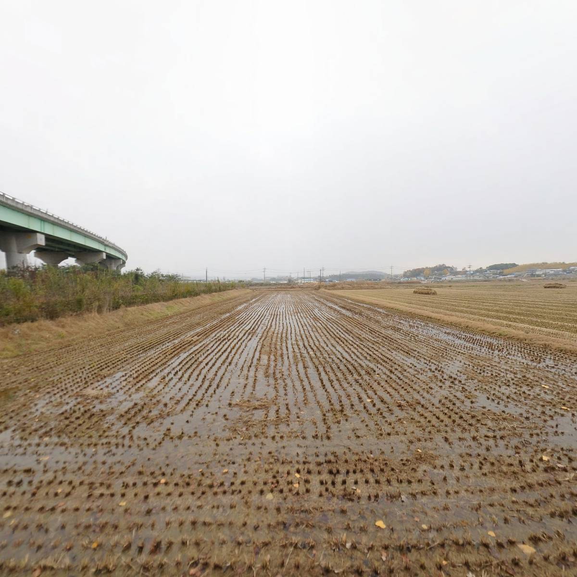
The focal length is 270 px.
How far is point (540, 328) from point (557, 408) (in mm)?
11242

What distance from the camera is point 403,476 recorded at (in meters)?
3.82

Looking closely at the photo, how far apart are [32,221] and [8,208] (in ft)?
9.38

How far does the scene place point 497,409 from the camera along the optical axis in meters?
5.80

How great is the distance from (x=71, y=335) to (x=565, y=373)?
19.4m

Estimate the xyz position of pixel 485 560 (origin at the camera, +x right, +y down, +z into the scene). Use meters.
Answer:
(1.91, 2.64, 2.65)

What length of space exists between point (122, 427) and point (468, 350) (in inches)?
457

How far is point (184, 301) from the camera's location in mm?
30469

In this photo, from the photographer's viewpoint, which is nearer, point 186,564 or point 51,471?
point 186,564

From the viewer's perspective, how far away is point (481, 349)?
10.7 m

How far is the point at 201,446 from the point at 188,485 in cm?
93

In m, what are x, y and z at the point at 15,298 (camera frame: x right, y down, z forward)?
(-11.88, 0.43, 11.88)

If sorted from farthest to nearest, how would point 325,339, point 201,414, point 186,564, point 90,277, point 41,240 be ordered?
1. point 41,240
2. point 90,277
3. point 325,339
4. point 201,414
5. point 186,564

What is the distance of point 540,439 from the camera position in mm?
4680

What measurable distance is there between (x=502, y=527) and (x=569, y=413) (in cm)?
425

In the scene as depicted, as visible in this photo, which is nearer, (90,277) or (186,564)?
(186,564)

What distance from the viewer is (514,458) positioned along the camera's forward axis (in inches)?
164

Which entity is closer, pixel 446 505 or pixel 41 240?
pixel 446 505

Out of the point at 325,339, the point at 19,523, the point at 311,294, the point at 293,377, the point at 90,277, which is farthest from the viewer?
the point at 311,294

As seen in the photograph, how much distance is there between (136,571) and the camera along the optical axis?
2.57 meters

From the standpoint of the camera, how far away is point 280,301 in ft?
128

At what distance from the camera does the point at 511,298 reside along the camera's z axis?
34.1 m

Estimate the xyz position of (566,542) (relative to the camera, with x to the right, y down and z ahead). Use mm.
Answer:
(2870, 2617, 2820)
